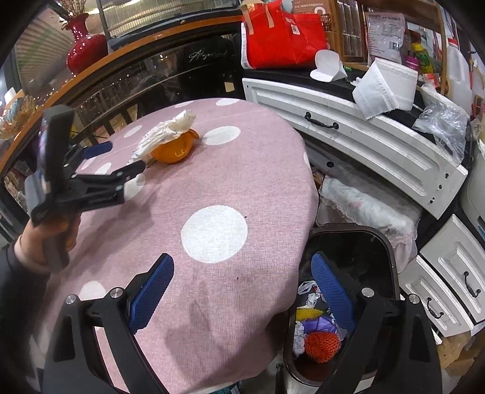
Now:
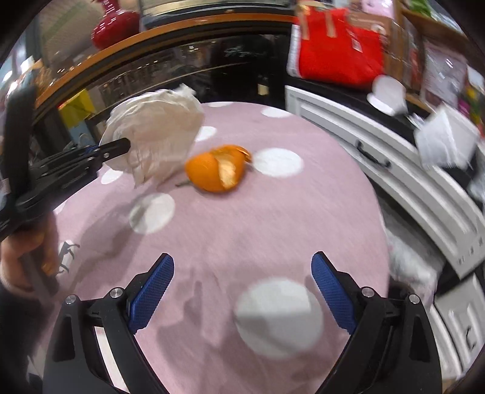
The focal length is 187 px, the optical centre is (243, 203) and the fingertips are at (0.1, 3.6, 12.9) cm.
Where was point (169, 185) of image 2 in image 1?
[145, 169]
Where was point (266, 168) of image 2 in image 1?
[211, 141]
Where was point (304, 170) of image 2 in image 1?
[240, 136]
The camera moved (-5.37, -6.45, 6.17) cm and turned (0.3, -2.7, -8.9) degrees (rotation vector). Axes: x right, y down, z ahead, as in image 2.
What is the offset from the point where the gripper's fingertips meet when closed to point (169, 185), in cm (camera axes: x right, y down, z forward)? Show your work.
In image 1: (145, 169)
Lens distortion: too large to triangulate
Depth ≈ 25.0 cm
Right of the camera ≈ -10.5 cm
Down from the camera ≈ -2.6 cm
From the fingertips = (right, down, depth) − fingertips = (-10.5, -2.6, 25.0) − (0.1, 3.6, 12.9) = (-10.6, -6.2, 12.1) cm
Between the fingers? no
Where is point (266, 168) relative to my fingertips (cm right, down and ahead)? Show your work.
In image 1: (211, 141)
Lens distortion: small
Corrected for the turn = (211, 141) rotated by (-0.3, 2.7, 8.9) degrees = (230, 139)
Shift in x = 230 − 266 = -36 px
Pixels from centre = 230 − 243 = -13 px
Depth = (focal length × move right − pixels from centre × move ahead) ÷ shift = (187 × (-5.37) − (-13) × 6.17) ÷ (-36) = (-1004.19 − (-80.21)) ÷ (-36) = -923.98 ÷ (-36) = 25.7 cm
Right of the camera ≈ 3.2 cm
Down from the camera ≈ -5.0 cm
From the fingertips = (right, down, depth) − fingertips = (3.2, -5.0, 25.7) − (0.1, 3.6, 12.9) = (3.1, -8.6, 12.8) cm
Between the fingers? no
